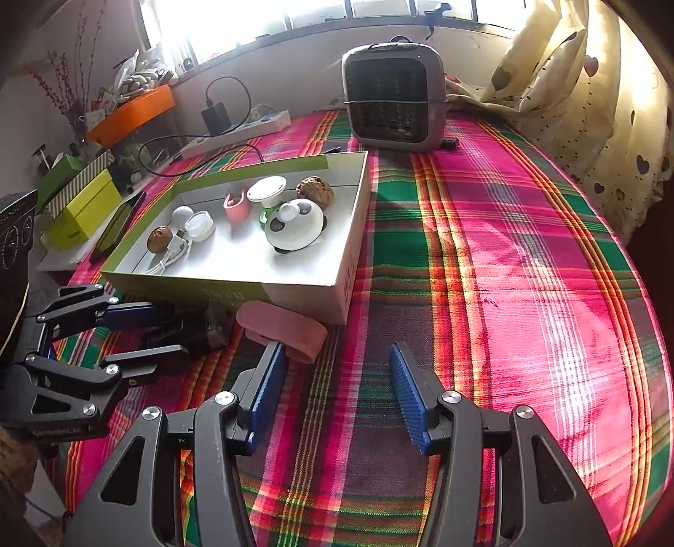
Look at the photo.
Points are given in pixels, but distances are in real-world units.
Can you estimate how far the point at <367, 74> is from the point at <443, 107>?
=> 8.8 cm
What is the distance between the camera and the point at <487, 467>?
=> 8.0 cm
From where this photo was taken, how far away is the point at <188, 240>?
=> 22.2 cm
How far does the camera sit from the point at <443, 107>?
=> 20.7 cm
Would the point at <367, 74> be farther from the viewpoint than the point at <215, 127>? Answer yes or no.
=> no
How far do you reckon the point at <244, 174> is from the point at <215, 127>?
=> 33.1 cm
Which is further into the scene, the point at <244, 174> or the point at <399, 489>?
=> the point at <244, 174>
